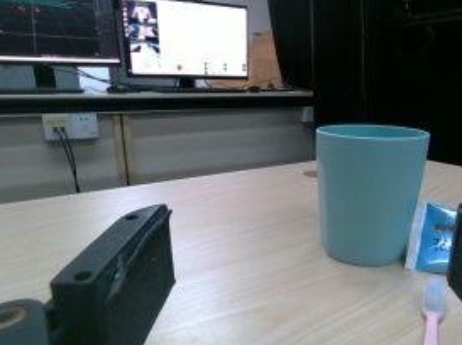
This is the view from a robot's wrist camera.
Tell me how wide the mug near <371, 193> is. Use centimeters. 7 cm
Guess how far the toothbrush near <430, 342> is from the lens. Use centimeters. 20 cm
